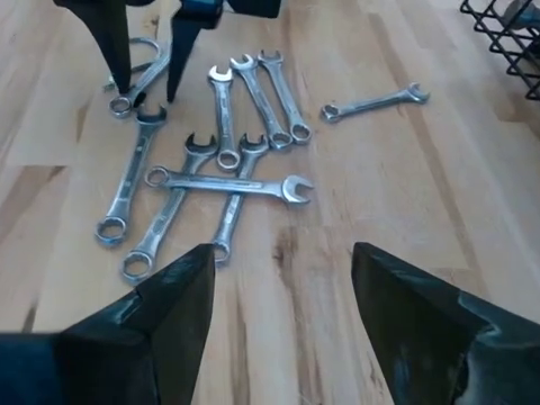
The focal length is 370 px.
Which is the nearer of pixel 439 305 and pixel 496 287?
pixel 439 305

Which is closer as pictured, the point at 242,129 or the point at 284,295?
the point at 284,295

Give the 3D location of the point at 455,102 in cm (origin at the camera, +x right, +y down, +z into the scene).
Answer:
(16.6, -9.0, 33.6)

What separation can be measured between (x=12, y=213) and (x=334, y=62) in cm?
28.8

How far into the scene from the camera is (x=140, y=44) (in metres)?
0.32

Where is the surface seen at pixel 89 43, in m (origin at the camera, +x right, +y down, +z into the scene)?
(-0.158, -0.139, 0.306)

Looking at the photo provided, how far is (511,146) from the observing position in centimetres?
31.5

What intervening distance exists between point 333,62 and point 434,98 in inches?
3.81

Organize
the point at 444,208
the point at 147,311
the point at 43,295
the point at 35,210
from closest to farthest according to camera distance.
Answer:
the point at 147,311, the point at 43,295, the point at 35,210, the point at 444,208

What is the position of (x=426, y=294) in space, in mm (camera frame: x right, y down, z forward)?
(31, 18, 73)

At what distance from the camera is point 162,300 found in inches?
2.71

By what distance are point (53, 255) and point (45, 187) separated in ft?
0.17

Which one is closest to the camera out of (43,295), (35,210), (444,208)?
(43,295)

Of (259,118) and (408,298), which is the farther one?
(259,118)

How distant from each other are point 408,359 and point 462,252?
198mm

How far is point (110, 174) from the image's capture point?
0.784 ft

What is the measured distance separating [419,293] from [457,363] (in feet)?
0.05

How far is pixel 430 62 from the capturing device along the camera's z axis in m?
0.36

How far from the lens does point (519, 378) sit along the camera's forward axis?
0.168 feet

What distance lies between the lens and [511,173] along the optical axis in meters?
0.30

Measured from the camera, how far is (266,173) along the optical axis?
259 millimetres

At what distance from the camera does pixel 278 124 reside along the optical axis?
283mm

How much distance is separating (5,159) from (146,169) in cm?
9.4
